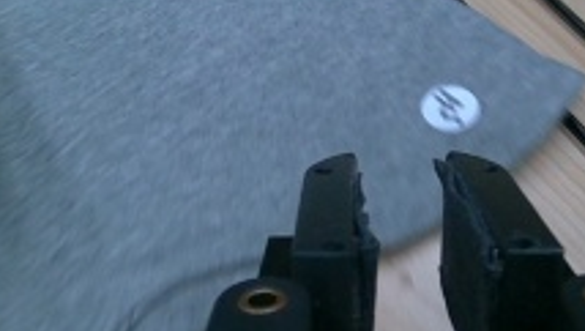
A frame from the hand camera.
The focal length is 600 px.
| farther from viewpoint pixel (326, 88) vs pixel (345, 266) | pixel (326, 88) |
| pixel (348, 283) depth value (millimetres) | 73 |
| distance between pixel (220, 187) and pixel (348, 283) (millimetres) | 105 |
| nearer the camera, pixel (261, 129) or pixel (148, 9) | pixel (261, 129) |
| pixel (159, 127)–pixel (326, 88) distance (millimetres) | 53 |
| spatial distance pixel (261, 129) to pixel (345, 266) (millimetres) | 115 |
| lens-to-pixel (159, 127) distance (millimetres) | 185 |
